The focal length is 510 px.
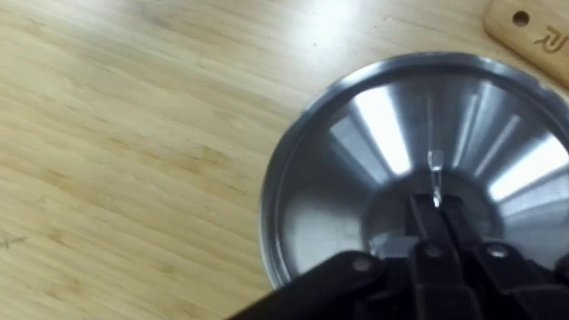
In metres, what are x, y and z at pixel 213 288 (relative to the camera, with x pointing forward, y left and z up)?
(0.293, 0.039, -0.072)

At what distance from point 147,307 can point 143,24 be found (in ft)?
0.53

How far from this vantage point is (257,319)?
101 millimetres

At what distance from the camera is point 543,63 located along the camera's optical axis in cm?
23.4

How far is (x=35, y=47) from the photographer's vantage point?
31.6 centimetres

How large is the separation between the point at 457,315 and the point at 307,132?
0.10 meters

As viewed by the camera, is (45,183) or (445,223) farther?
(45,183)

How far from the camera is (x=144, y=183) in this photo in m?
0.30

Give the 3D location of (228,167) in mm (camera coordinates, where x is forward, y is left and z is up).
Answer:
(288, 30, -4)

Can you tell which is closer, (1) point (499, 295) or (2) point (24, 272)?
(1) point (499, 295)

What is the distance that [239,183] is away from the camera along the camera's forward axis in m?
0.29

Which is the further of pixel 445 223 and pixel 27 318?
pixel 27 318

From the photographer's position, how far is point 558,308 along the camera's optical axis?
0.300 feet

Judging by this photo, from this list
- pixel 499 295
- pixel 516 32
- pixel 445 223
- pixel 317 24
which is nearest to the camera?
pixel 499 295

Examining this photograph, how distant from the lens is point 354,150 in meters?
0.17

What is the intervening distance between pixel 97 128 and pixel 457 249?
237 mm

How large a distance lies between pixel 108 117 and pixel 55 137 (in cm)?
3.5

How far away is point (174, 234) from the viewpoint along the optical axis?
0.30 m

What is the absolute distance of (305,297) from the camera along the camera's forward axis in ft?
0.35

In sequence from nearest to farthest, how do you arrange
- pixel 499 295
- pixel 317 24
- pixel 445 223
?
pixel 499 295, pixel 445 223, pixel 317 24

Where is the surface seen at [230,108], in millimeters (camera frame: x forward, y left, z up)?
(286, 29, 28)

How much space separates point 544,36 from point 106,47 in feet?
0.76
